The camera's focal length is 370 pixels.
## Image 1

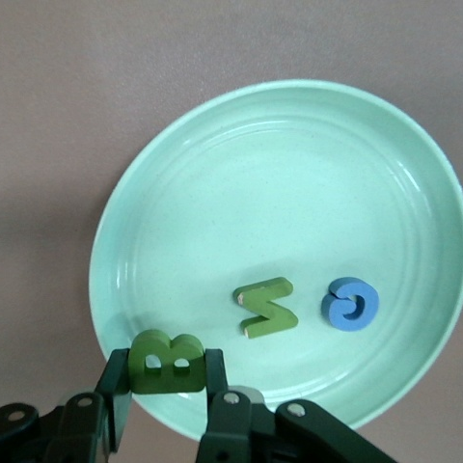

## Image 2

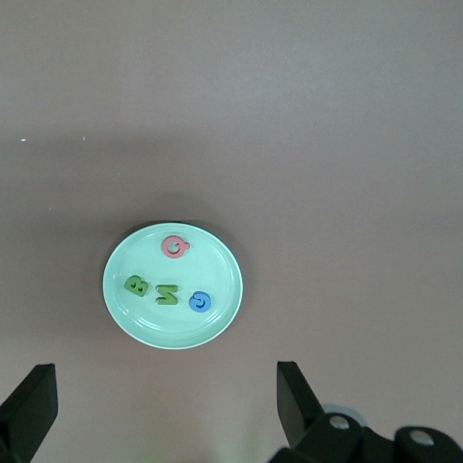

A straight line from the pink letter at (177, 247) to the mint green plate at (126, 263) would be 0.077m long.
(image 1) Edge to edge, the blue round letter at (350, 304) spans 0.031m.
